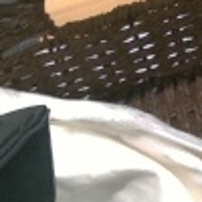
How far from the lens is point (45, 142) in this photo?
0.303 ft

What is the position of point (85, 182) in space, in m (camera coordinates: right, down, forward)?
(-0.005, 0.035, 0.190)

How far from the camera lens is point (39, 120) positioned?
0.09 metres

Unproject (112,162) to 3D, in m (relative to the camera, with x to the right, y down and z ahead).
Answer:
(0.005, 0.026, 0.185)

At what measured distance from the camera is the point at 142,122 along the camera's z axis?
18.3 cm

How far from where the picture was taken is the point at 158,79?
0.27 meters

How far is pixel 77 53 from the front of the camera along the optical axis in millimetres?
249

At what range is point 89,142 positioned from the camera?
0.19 meters

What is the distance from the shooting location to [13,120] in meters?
0.09

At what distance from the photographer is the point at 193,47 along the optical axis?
258mm

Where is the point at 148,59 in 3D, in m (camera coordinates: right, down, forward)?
(0.029, -0.025, 0.260)

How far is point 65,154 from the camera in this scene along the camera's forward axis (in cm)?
19.3
